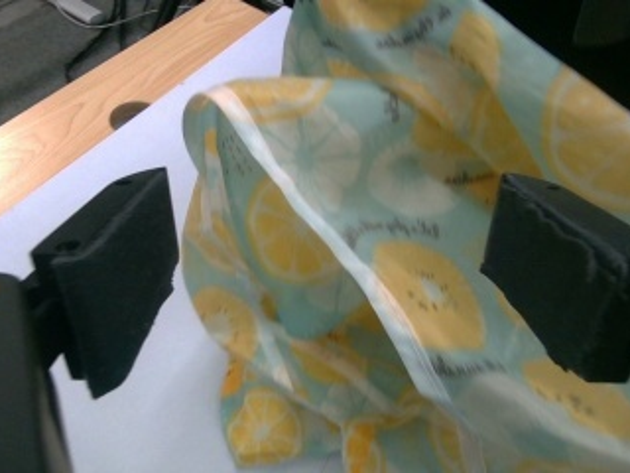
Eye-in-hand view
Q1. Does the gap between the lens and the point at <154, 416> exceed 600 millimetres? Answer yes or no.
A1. no

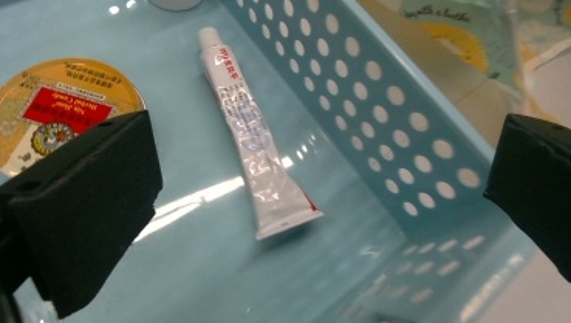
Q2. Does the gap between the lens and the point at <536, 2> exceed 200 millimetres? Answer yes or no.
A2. yes

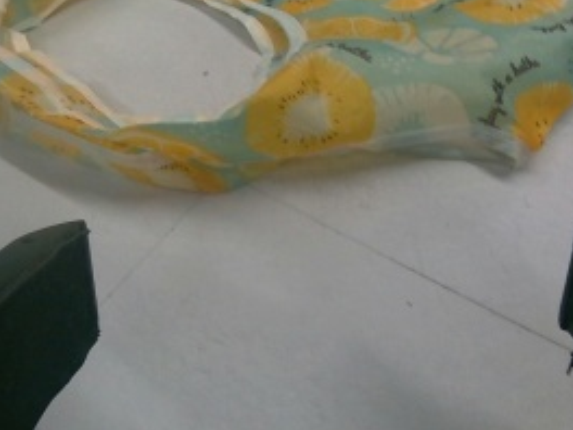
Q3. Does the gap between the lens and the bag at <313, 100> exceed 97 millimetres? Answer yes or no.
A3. yes

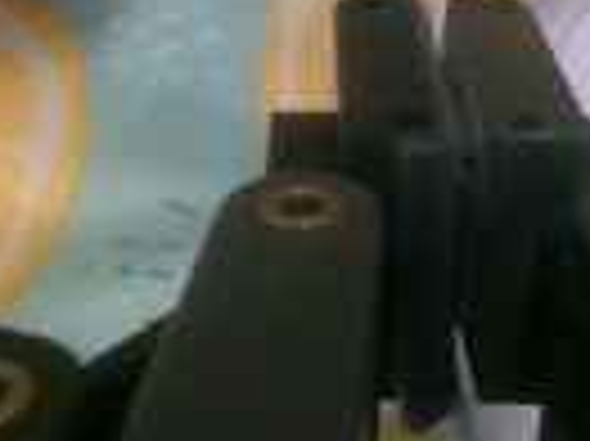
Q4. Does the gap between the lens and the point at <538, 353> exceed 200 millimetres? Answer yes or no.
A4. no

